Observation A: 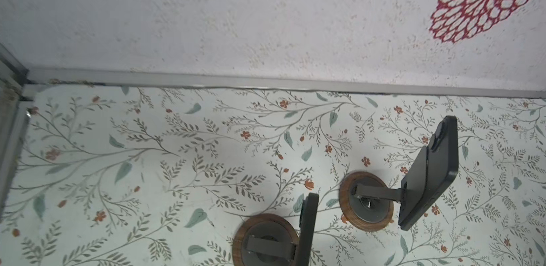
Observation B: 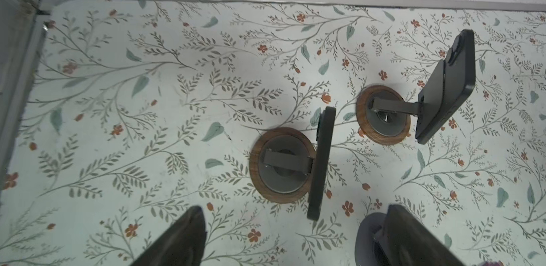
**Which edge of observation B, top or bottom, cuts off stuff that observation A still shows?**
Top

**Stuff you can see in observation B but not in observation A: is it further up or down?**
Down

